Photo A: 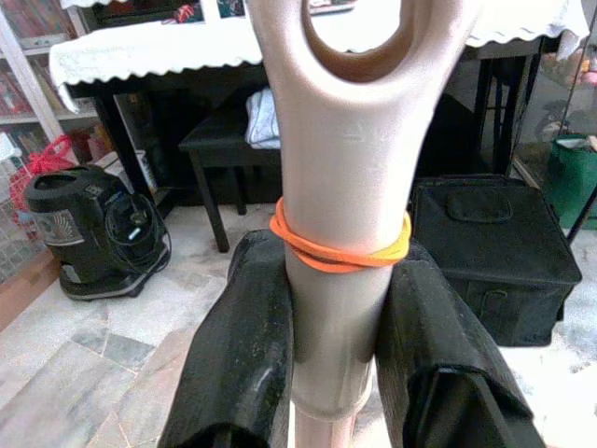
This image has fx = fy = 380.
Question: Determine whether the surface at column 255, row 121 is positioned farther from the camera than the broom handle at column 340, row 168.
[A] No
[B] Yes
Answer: B

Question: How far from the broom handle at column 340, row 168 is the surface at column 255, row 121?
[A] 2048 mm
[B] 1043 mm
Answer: B

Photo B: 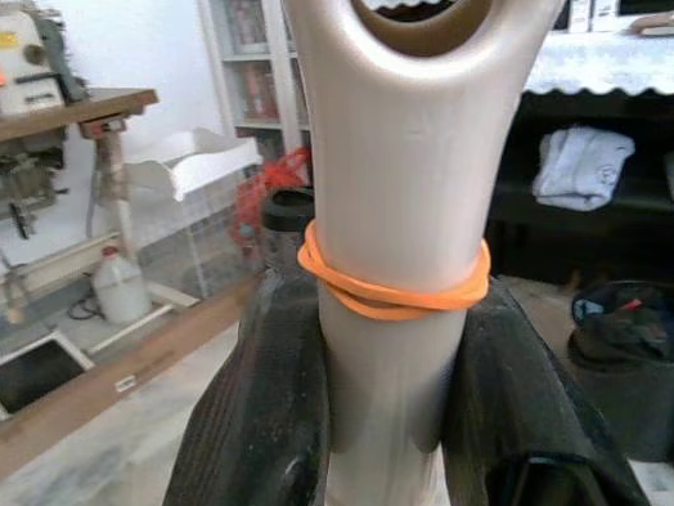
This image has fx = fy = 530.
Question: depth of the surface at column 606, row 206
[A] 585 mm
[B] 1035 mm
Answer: B

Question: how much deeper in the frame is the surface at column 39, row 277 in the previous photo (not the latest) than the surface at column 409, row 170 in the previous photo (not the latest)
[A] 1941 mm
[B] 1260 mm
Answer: B

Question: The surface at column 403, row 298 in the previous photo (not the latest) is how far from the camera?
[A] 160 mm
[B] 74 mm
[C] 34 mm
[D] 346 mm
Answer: B

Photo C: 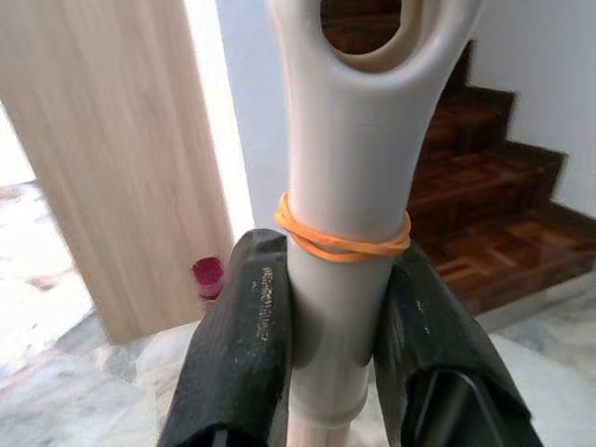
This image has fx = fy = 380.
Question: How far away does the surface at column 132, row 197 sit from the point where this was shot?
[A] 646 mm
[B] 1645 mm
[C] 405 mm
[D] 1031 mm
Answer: D

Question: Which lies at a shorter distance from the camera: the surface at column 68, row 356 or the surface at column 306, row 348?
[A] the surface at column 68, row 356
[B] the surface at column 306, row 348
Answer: B

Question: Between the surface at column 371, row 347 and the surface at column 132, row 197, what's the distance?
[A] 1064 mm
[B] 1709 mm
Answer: A

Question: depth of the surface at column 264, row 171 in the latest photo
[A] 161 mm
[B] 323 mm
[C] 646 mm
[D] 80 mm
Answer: C

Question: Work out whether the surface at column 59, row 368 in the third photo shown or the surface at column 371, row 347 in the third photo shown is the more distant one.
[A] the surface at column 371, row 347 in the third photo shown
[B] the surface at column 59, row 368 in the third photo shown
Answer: B

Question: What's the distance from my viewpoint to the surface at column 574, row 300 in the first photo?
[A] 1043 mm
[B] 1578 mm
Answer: A

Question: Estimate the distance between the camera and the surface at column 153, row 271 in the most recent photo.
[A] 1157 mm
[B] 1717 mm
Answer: A

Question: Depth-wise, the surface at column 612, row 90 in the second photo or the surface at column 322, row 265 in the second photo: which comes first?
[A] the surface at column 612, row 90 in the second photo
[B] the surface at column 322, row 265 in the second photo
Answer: B

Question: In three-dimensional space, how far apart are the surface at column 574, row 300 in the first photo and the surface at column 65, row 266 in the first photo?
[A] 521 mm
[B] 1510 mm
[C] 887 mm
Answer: B

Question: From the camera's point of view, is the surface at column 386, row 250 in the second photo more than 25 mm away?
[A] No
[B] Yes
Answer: B

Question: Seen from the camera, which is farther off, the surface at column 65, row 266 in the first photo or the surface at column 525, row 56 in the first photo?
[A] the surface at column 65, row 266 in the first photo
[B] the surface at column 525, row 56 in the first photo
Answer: A

